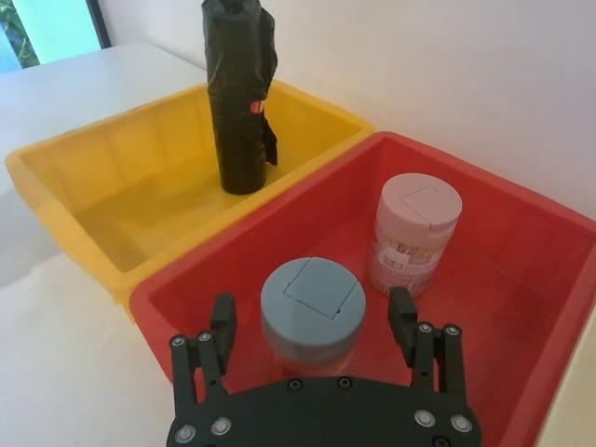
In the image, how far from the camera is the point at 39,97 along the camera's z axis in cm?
49.1

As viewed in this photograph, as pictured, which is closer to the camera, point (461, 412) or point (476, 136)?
point (461, 412)

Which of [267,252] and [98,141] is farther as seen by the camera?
[98,141]

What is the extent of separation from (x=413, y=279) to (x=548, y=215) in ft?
0.32

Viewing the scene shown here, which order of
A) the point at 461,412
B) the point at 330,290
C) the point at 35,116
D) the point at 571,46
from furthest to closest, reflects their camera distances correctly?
the point at 35,116 > the point at 571,46 > the point at 330,290 > the point at 461,412

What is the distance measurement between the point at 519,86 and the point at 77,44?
1062 millimetres

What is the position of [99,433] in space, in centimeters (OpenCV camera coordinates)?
(-11.0, 11.8, 20.4)

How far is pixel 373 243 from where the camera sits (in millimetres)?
255

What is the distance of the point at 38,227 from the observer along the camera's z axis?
12.37 inches

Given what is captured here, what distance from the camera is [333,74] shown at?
1.338ft

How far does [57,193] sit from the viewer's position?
0.997 ft

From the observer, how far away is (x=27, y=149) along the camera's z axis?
275mm

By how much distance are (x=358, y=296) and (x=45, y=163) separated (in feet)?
0.88

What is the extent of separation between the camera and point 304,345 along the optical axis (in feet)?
0.51

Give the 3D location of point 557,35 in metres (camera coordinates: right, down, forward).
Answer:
(0.182, -0.131, 0.252)

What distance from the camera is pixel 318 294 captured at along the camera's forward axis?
0.17 meters

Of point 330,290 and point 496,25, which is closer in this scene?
point 330,290

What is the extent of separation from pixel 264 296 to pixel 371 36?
0.968 feet

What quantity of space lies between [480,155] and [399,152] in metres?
0.09

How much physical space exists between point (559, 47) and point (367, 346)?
24.7 cm

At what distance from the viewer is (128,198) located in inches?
13.45

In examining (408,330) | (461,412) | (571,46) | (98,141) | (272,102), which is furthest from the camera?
(272,102)

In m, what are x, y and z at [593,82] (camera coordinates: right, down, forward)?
(0.206, -0.098, 0.252)
